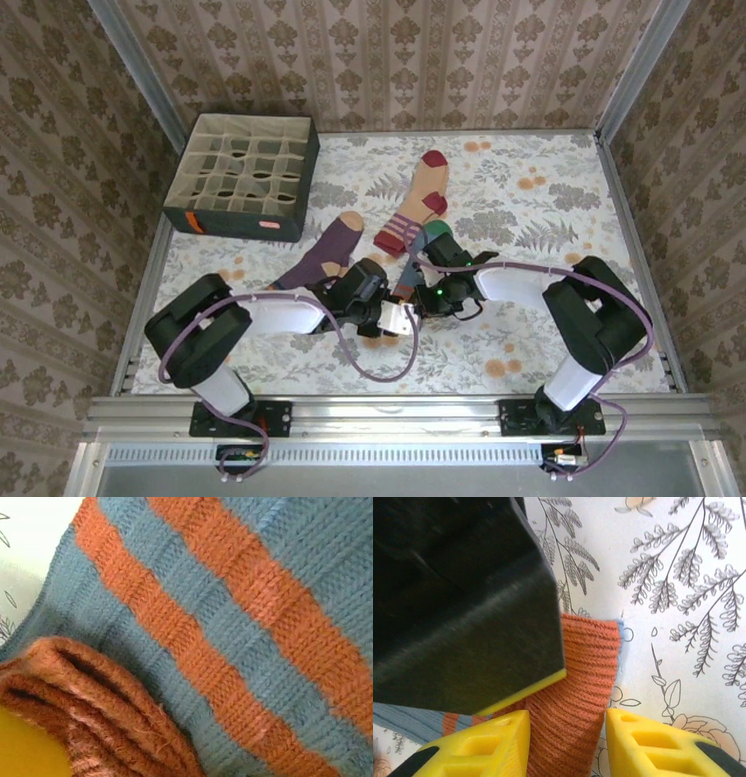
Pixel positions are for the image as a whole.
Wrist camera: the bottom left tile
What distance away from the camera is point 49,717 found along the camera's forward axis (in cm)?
9.8

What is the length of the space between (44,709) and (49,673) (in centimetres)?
1.0

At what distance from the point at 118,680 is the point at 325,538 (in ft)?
0.17

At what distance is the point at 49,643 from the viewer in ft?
0.32

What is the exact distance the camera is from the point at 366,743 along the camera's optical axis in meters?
0.07

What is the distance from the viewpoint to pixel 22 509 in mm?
108

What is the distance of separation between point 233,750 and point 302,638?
27 mm

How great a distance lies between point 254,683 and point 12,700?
0.06 metres

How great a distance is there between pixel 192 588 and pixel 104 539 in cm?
2.6

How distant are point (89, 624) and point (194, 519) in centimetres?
3.9

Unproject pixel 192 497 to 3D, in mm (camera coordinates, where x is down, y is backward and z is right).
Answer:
(-26, -75, 1)

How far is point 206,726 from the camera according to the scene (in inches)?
3.24

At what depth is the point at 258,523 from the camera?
6.8 centimetres

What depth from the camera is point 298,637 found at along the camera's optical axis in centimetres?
6.8

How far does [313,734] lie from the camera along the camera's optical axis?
7.0 cm

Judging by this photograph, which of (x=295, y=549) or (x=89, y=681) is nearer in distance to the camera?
(x=295, y=549)

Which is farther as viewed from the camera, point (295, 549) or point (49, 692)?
point (49, 692)

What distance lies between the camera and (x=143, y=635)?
0.09 m

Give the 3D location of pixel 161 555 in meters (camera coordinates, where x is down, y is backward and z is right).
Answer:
(-0.016, -0.083, -0.005)

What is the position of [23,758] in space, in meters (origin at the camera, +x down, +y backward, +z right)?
(0.024, -0.082, -0.032)

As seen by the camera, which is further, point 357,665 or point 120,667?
point 120,667
